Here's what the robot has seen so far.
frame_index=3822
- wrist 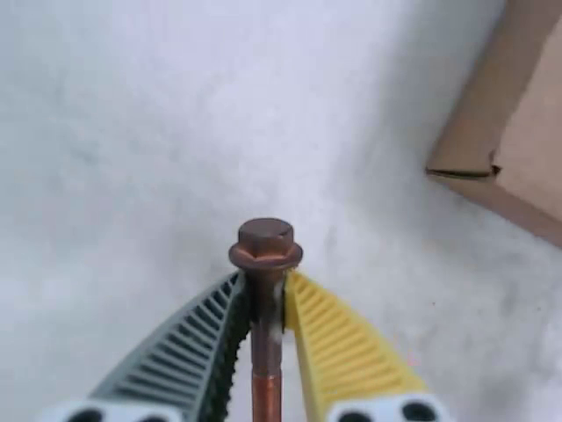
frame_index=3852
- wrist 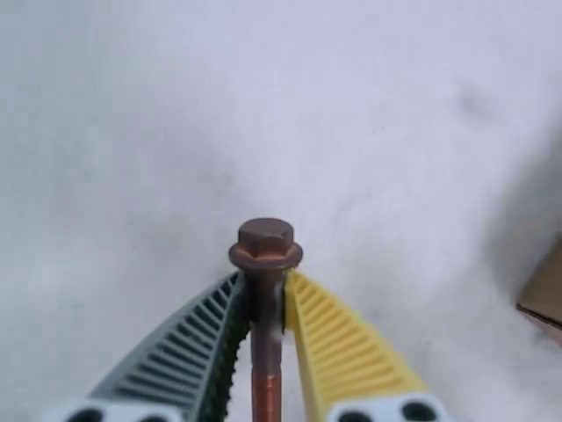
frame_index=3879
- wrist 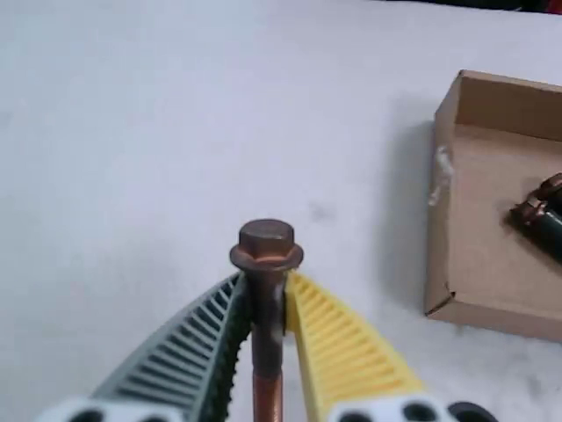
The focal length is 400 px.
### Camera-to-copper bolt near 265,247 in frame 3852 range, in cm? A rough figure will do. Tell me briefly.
11 cm or so.

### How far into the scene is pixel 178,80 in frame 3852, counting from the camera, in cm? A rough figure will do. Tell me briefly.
About 15 cm.

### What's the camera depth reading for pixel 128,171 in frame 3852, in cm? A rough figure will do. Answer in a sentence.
I'd estimate 14 cm.

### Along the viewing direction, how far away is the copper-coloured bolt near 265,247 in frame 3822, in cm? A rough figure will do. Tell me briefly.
Roughly 11 cm.

